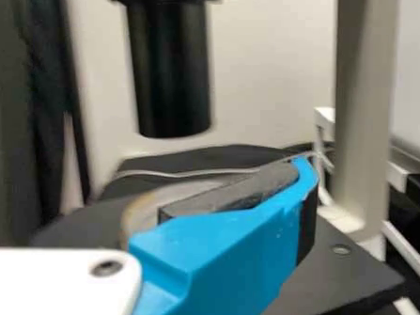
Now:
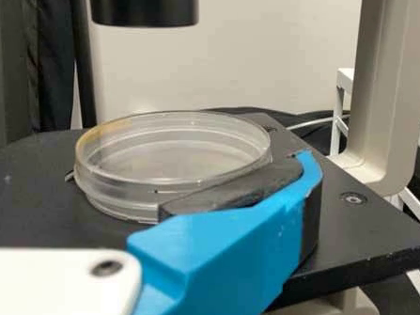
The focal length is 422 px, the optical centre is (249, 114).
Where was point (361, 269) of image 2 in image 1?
[349, 307]
